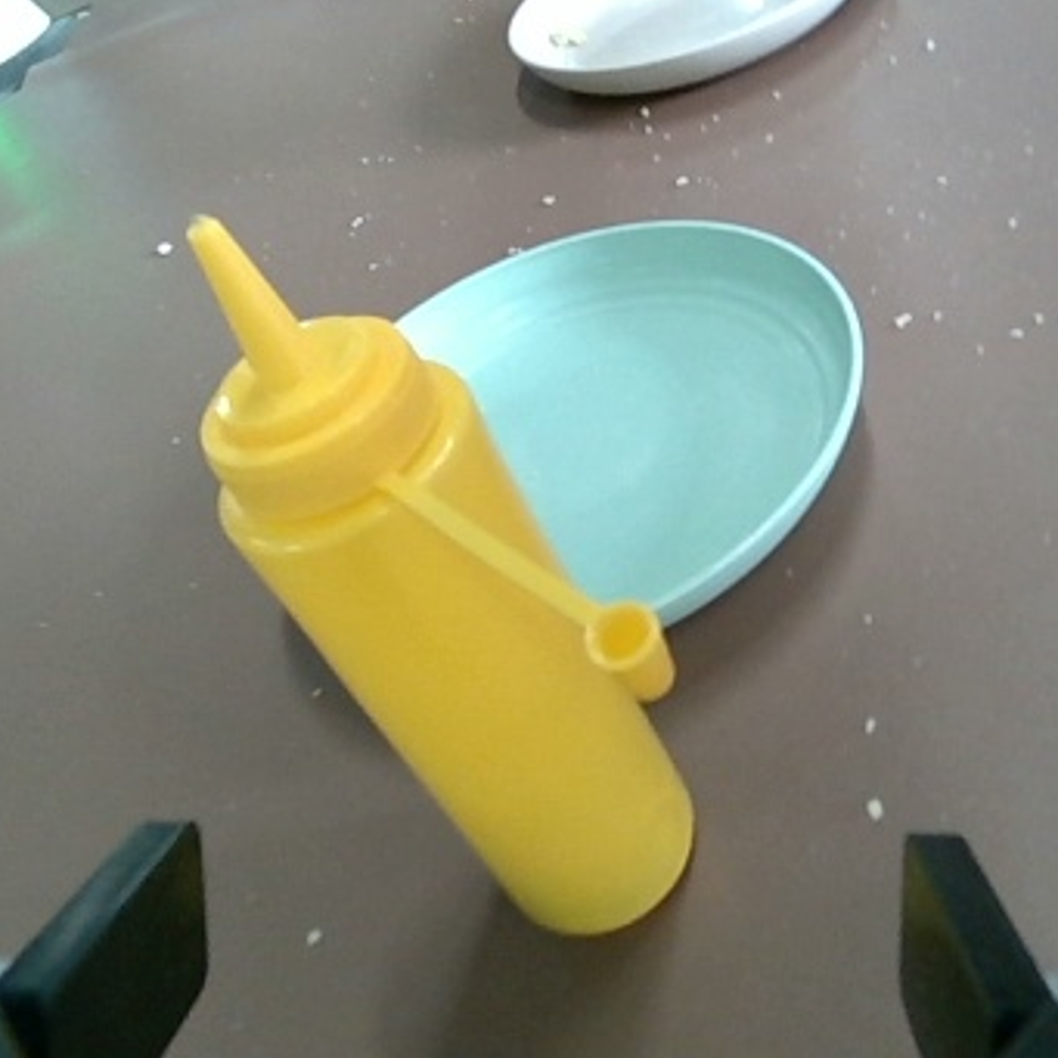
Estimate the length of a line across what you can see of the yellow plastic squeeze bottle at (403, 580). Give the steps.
Physical span ≈ 4.4 cm
Edges: (318, 647), (519, 490)
Apparent span = √((519 − 318)² + (647 − 490)²) = 255 px
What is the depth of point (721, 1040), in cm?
24.8
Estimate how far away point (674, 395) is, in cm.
40.3
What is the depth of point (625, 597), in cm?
33.7
